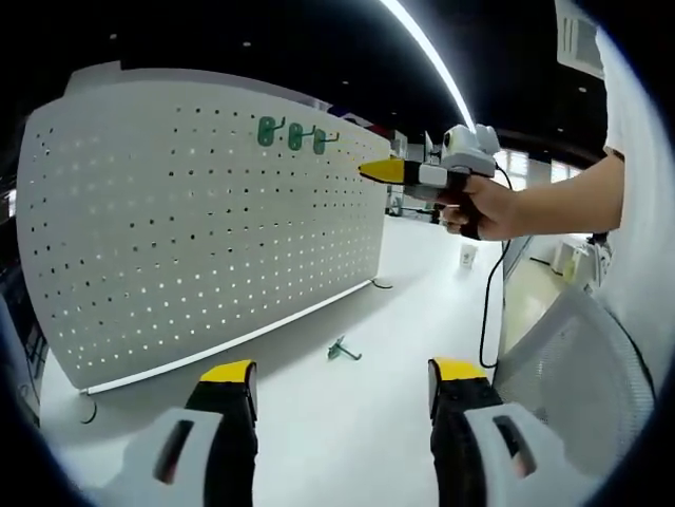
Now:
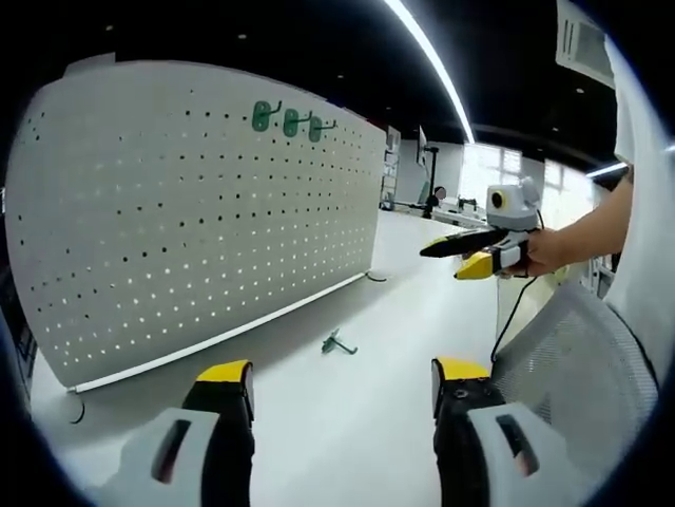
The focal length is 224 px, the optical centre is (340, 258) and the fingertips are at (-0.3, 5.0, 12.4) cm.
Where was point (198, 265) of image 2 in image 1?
[209, 275]
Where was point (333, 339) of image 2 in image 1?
[339, 346]
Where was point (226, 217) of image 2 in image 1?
[234, 229]
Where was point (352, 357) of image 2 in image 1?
[357, 363]
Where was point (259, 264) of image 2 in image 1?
[267, 274]
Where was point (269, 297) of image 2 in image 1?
[277, 305]
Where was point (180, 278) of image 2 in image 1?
[192, 287]
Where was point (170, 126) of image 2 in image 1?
[177, 142]
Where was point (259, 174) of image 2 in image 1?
[266, 188]
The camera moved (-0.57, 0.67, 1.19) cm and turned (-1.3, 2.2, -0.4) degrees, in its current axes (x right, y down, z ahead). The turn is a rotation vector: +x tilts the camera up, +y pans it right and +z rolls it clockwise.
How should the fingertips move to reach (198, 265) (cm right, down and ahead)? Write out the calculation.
Match in image 1: (209, 275)
Lens distortion: too large to triangulate
Estimated depth: about 23.7 cm
Right of the camera: about -17.6 cm
Down from the camera: about 0.9 cm
From the fingertips = (right, down, depth) - fingertips = (-17.6, 0.9, 23.7) - (-0.3, 5.0, 12.4) = (-17.3, -4.1, 11.3) cm
Would closing now pinch that exact spot? no
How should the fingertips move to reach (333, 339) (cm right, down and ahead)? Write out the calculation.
Match in image 1: (339, 346)
Lens distortion: small
Corrected for the turn = (339, 346) rotated by (1.3, -2.2, 0.4) degrees = (330, 340)
Disparity in x = 330 - 333 = -3 px, too small to triangulate
Estimated depth: about 31.5 cm
Right of the camera: about -1.0 cm
Down from the camera: about 12.0 cm
From the fingertips = (right, down, depth) - fingertips = (-1.0, 12.0, 31.5) - (-0.3, 5.0, 12.4) = (-0.7, 7.0, 19.1) cm
Would closing now pinch that exact spot? no
